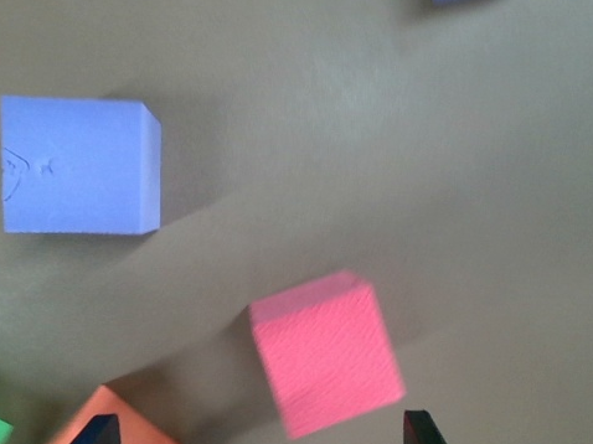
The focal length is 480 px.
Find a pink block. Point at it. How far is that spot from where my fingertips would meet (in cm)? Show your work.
Where the fingertips would meet: at (262, 421), depth: about 16.4 cm
Pink block: at (320, 336), depth: about 23.2 cm
Forward = object depth - fingertip depth = 23.2 - 16.4 = 6.8 cm
Right of the fingertips: about 2.3 cm
Down from the fingertips: about -1.6 cm
Straight-line distance = sqrt(forward^2 + right^2 + down^2) = sqrt(6.8^2 + 2.3^2 + (-1.6)^2) = 7.4 cm
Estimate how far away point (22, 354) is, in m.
0.274
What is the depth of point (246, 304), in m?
0.286
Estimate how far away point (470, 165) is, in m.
0.295
